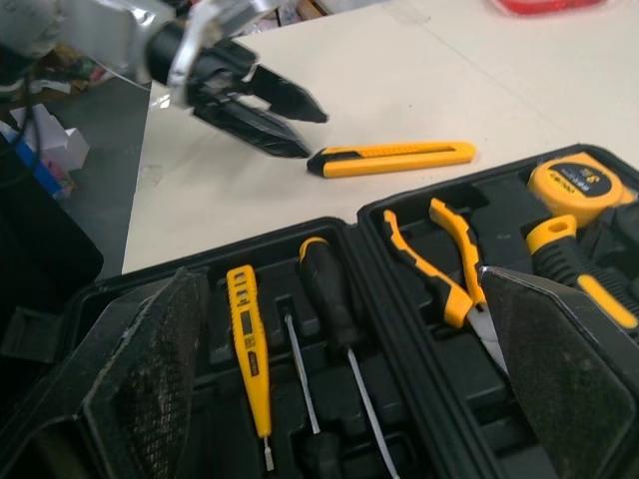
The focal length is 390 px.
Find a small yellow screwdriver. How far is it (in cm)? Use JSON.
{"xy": [250, 338], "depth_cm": 21.9}
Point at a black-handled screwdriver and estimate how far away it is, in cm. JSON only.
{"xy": [324, 279], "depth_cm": 23.3}
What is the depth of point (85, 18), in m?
0.270
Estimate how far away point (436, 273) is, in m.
0.224
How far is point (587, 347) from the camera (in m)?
0.062
